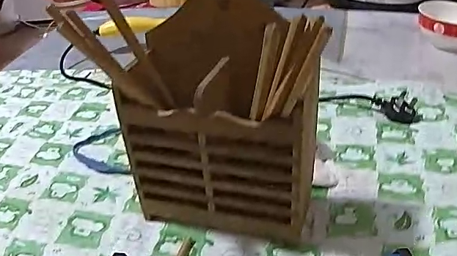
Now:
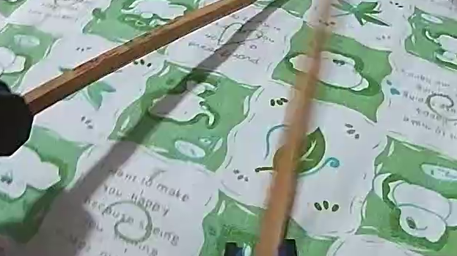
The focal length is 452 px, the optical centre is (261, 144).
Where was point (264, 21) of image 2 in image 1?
out of view
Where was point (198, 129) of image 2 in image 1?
out of view
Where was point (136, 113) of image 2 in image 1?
out of view
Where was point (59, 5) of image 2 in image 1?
out of view
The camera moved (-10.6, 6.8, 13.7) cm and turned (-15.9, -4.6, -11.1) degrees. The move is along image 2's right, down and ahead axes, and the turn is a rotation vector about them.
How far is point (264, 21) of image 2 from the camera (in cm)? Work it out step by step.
Same point in image 1: out of view, so can't triangulate
Depth: about 19.9 cm
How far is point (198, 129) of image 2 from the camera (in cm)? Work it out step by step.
Same point in image 1: out of view, so can't triangulate
Depth: about 15.7 cm
